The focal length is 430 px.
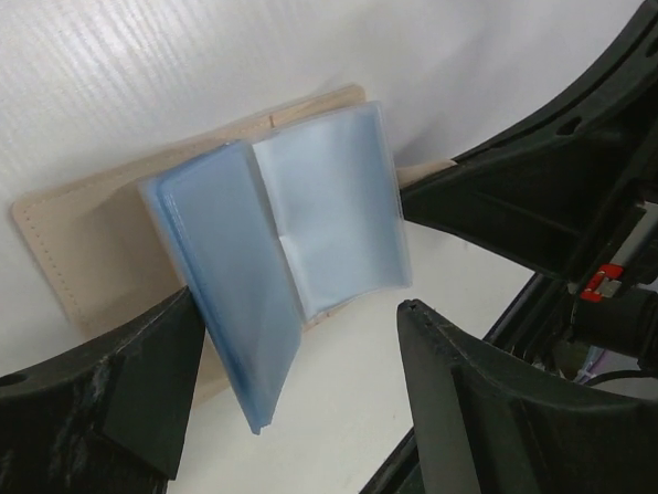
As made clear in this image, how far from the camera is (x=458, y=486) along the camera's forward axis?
9.1 centimetres

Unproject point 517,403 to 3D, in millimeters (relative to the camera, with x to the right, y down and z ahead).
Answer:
(29, 24, 65)

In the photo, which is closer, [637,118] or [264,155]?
[637,118]

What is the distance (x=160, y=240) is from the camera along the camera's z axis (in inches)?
6.41

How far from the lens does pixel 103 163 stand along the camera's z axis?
151 mm

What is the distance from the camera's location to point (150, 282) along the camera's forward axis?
162mm

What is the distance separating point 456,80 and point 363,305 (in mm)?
148

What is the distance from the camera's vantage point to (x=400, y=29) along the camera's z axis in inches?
9.04

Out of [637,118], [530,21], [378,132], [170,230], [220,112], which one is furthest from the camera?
[530,21]

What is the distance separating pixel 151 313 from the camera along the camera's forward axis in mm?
120

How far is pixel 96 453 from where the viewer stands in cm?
7.6

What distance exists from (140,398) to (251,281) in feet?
0.23

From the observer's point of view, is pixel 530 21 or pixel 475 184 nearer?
pixel 475 184

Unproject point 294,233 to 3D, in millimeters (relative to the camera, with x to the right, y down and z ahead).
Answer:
(-16, -6, 199)

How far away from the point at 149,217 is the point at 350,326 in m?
0.13

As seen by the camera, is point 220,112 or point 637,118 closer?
point 637,118

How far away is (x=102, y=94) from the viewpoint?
5.82 inches

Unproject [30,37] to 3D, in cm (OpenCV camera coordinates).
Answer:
(-9.3, -6.5, 13.3)

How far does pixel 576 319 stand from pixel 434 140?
253mm

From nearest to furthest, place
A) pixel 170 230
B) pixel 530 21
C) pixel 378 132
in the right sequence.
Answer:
1. pixel 170 230
2. pixel 378 132
3. pixel 530 21

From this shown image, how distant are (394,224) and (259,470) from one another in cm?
14.1

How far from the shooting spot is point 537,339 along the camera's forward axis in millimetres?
382

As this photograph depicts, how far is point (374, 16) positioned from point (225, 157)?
0.12 m
